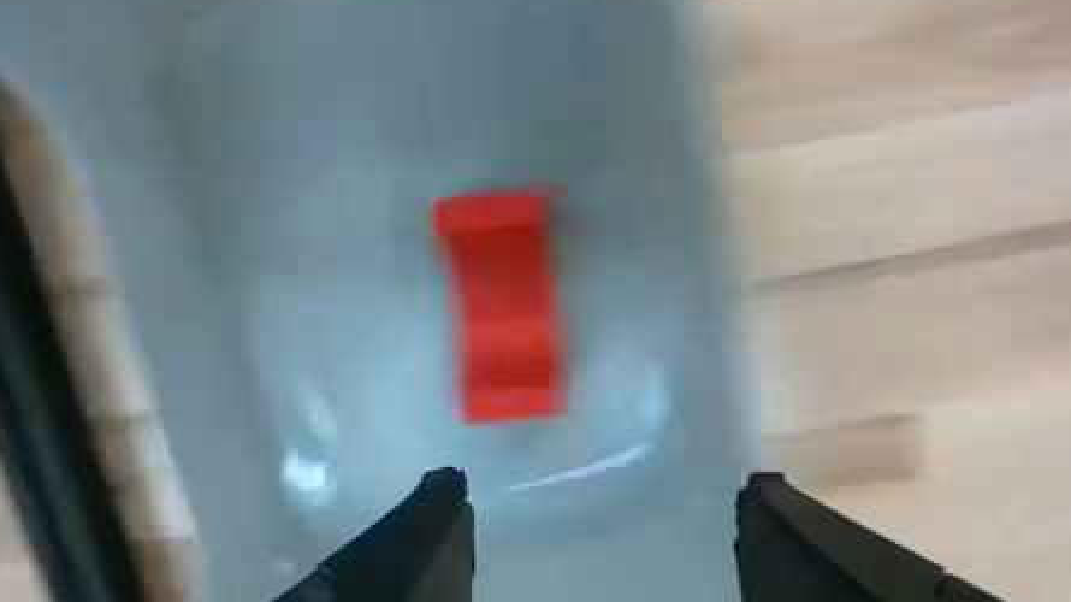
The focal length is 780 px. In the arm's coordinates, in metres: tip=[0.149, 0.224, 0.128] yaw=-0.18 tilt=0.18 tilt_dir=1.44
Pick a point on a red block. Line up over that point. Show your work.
Red block: at (504, 309)
Where the gripper would land: (575, 357)
Error right in the image ≈ -0.020 m
Error up in the image ≈ 0.017 m
Image right, in the arm's axes = (cos(yaw), sin(yaw)) = (cos(-0.18), sin(-0.18)) = (0.984, -0.179)
Image up, in the arm's axes = (-sin(yaw), cos(yaw)) = (0.179, 0.984)
Move = error right × image right + error up × image up = -0.020 × (0.984, -0.179) + 0.017 × (0.179, 0.984) = (-0.017, 0.020) m
Goal = tip + move = (0.149, 0.224) + (-0.017, 0.020) = (0.132, 0.244) m
Length of the move = √((-0.017)² + 0.020²) = 0.026 m
Lined up to begin with (within 0.02 m)? 0.026 ≥ 0.02, so no
